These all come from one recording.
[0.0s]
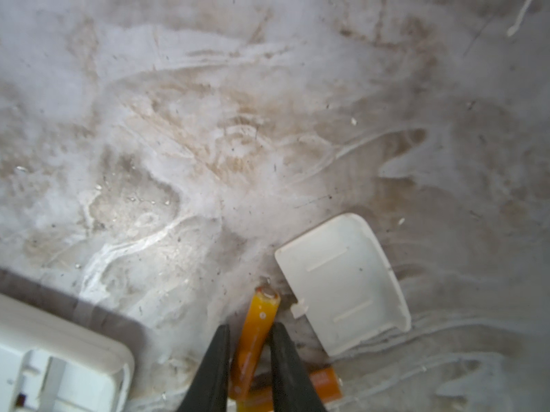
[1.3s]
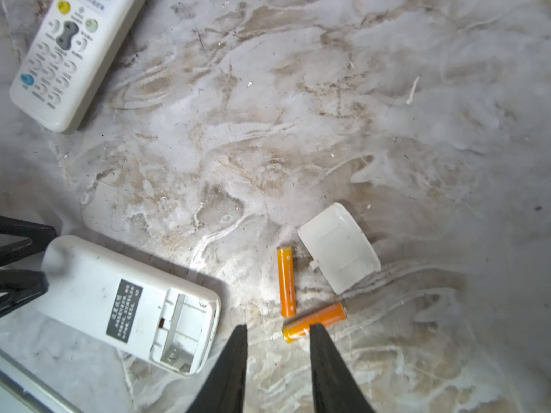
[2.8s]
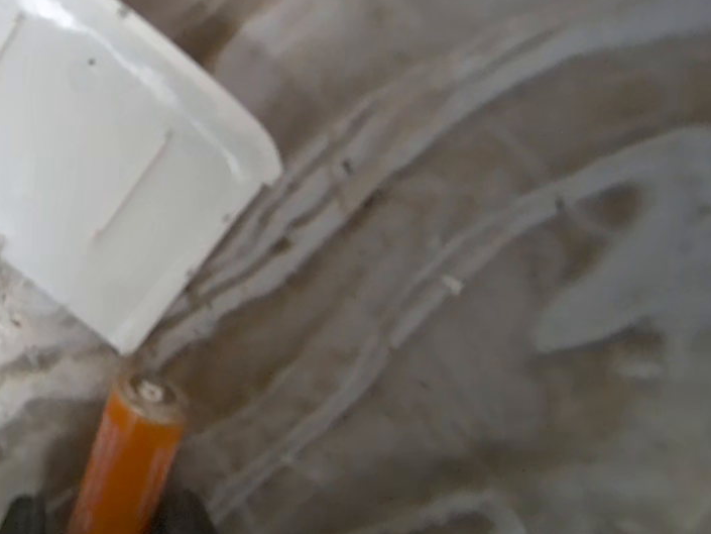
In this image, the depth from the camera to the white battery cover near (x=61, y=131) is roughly 3 inches.
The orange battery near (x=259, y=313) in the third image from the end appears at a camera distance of 3 inches.
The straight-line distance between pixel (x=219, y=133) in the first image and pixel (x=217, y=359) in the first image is 3 inches.
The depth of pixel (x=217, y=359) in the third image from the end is 3 inches.
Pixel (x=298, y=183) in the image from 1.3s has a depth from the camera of 6 inches.
